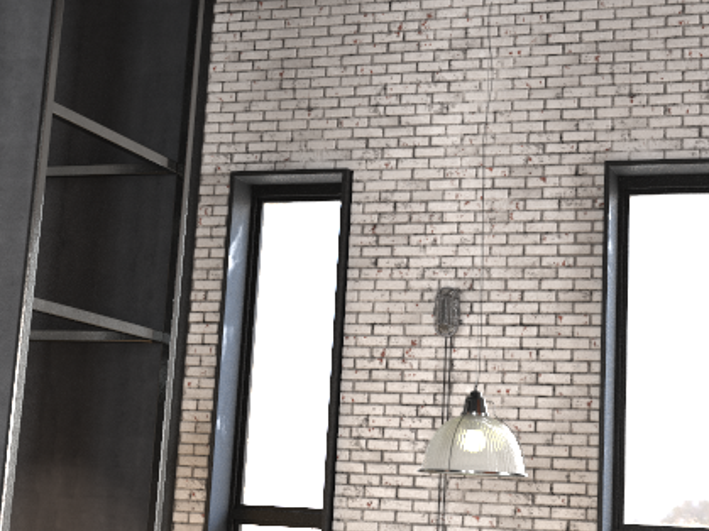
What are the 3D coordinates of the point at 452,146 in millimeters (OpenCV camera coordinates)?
(603, -733, 9170)

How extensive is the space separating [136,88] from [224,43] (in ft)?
13.8

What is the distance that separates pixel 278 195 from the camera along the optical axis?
9.77 meters

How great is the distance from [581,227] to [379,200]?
1290 mm

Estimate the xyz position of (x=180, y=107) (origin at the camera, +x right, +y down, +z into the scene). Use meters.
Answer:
(-0.66, -0.60, 5.65)

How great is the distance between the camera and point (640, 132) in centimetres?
876

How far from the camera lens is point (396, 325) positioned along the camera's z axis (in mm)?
9098

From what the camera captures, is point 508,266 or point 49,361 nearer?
point 49,361

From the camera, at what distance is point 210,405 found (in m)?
9.44

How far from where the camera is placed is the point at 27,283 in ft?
15.1

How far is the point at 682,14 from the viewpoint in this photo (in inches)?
346

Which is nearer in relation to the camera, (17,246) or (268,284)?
(17,246)

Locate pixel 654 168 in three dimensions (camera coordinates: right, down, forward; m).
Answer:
(1.75, -0.57, 8.71)

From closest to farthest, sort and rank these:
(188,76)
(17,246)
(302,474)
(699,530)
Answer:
1. (17,246)
2. (188,76)
3. (699,530)
4. (302,474)

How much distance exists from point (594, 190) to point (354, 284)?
1.59 m

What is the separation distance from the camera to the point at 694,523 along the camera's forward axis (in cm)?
858

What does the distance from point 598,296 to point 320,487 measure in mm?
2146

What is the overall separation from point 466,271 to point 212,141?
196cm

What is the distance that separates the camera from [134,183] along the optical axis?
5659 millimetres

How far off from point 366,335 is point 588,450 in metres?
1.53

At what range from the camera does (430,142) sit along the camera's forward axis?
9238 millimetres

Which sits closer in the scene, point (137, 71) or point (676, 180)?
point (137, 71)

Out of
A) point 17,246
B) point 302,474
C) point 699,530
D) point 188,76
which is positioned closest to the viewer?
point 17,246
